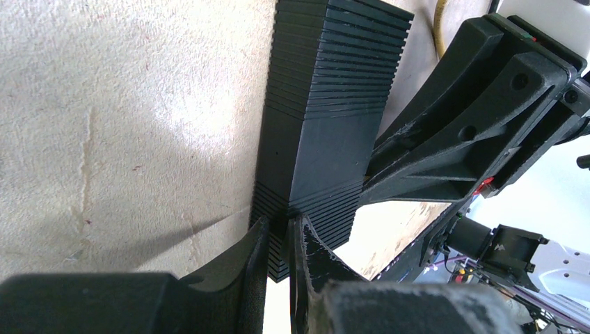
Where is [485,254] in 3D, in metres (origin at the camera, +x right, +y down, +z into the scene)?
(0.309, 0.140, 0.491)

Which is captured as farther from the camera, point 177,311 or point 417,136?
point 417,136

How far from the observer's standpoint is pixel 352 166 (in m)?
0.167

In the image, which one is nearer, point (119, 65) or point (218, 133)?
point (119, 65)

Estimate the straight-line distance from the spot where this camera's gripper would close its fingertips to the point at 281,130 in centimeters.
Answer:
4.4

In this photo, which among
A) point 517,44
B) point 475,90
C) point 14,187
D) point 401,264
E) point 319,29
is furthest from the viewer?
point 401,264

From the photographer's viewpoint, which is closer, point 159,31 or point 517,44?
point 159,31

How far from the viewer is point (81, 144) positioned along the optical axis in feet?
0.303

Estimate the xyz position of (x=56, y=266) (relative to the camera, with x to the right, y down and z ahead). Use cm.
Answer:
(-8.4, 3.3, 10.2)

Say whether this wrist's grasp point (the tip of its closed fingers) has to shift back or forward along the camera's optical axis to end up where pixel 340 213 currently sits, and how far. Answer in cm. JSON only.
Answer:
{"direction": "forward", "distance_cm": 3.0}

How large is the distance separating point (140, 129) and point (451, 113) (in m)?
0.173

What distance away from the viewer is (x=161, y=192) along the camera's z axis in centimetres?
11.9

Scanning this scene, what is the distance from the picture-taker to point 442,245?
0.534m

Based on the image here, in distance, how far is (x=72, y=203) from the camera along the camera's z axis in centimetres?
9.7

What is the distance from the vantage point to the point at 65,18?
0.078 meters

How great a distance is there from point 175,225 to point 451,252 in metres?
0.564

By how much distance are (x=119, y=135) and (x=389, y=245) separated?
1.112ft

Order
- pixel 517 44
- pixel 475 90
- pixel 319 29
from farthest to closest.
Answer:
1. pixel 475 90
2. pixel 517 44
3. pixel 319 29

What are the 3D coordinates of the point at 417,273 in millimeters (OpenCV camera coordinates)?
(217, 191, 547)

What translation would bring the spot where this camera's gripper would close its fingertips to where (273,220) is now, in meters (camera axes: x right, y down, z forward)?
(-0.005, 0.001, 0.002)

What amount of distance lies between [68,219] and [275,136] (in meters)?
0.083

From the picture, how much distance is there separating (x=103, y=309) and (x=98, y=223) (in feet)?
0.299

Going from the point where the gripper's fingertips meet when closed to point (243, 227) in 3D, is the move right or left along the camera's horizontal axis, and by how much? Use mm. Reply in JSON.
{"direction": "left", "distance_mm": 23}

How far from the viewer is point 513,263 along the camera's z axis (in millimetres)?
454

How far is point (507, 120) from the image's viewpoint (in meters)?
0.147

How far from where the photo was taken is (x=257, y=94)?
13.3 centimetres

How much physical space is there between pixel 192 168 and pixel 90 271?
2.09 inches
